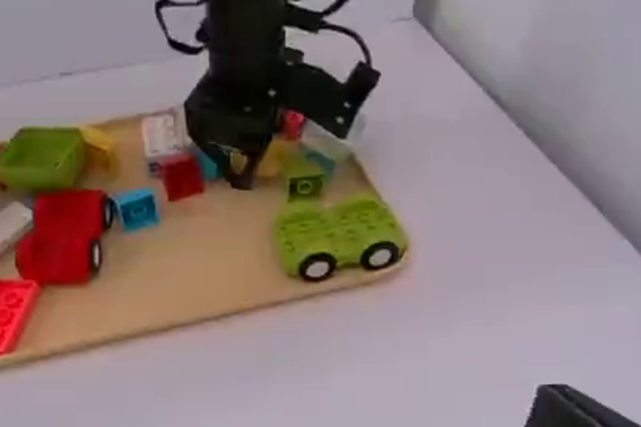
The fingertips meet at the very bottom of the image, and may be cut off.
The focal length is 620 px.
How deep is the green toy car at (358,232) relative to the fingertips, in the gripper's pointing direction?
33.7 cm.
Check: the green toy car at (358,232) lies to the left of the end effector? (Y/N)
N.
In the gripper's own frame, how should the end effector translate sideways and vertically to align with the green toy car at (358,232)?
9.3 cm right, 15.5 cm down.
